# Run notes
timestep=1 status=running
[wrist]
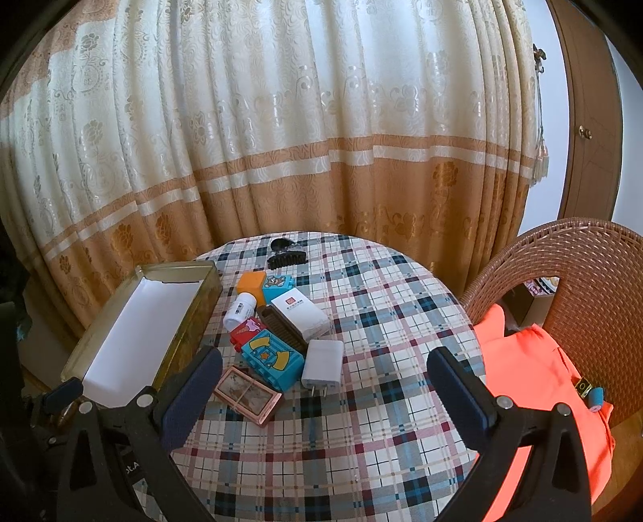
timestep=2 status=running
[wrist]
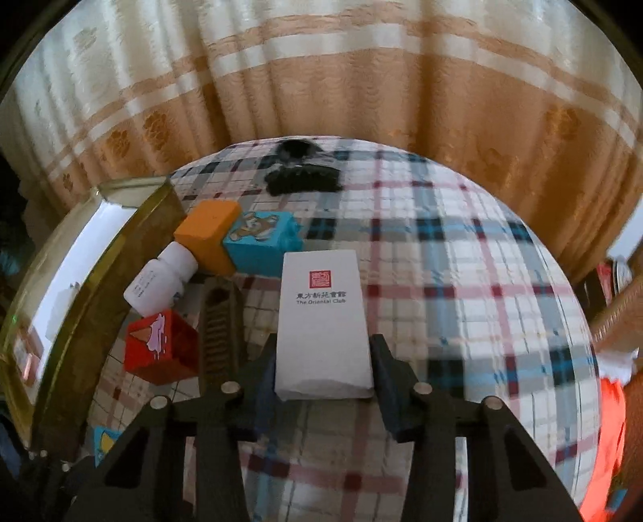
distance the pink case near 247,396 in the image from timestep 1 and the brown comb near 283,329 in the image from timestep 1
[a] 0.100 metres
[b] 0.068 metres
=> [a]
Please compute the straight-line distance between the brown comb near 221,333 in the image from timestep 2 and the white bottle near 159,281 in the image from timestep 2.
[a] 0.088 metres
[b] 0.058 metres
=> [b]
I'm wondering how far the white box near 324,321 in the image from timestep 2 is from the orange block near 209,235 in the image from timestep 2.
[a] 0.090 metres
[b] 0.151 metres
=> [a]
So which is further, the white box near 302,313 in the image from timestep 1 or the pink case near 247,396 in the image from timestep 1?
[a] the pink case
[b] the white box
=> [b]
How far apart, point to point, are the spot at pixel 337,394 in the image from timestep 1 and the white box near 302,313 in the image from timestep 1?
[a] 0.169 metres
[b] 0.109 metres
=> [b]
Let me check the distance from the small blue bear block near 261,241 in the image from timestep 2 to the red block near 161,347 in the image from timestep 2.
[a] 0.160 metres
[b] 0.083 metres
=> [b]
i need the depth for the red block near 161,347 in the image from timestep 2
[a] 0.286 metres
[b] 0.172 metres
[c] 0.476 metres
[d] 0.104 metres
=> [d]
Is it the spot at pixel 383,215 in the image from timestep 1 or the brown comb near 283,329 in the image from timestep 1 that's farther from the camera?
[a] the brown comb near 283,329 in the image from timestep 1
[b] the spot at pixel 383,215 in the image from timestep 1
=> [b]
